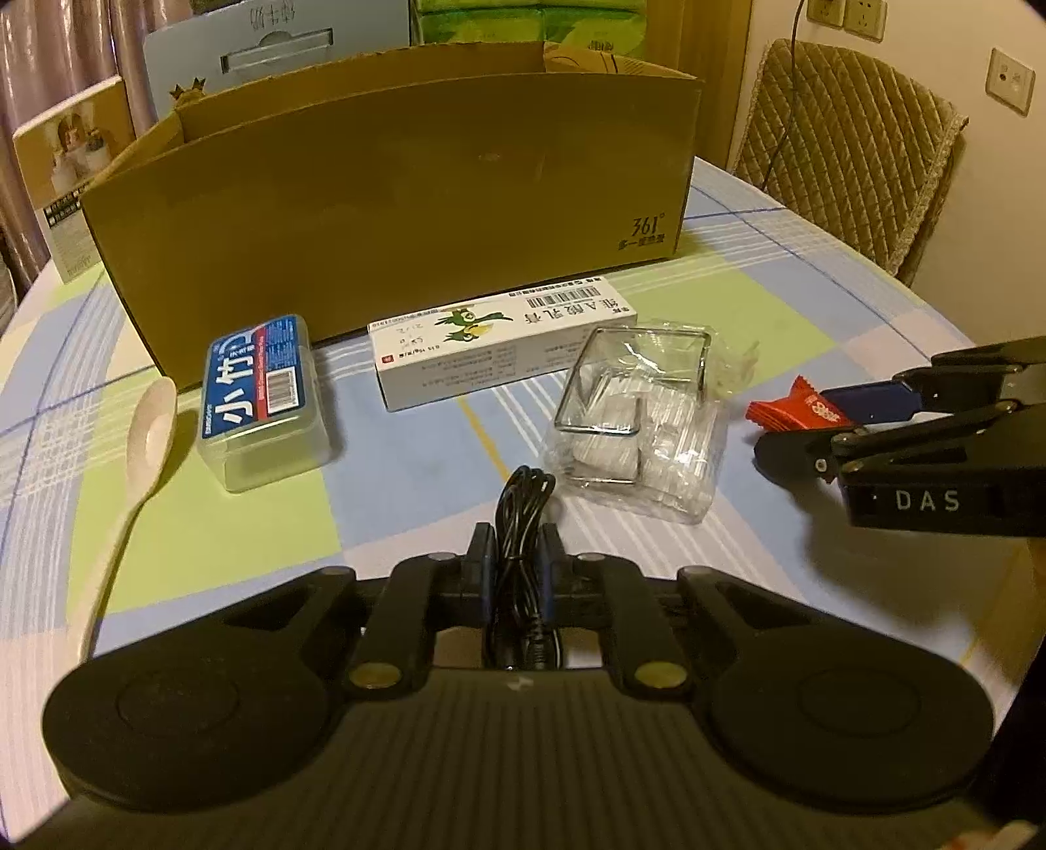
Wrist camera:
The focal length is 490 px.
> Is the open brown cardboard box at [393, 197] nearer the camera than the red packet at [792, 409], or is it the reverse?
That's the red packet.
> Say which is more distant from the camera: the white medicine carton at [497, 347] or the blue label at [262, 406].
The farther one is the white medicine carton.
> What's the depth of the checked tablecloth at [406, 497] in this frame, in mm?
187 millimetres or so.
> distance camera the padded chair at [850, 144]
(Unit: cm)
59.7 centimetres.
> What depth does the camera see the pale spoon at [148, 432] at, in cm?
19.5 centimetres or so.
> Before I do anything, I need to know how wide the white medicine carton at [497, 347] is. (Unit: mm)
It's about 44 millimetres across.
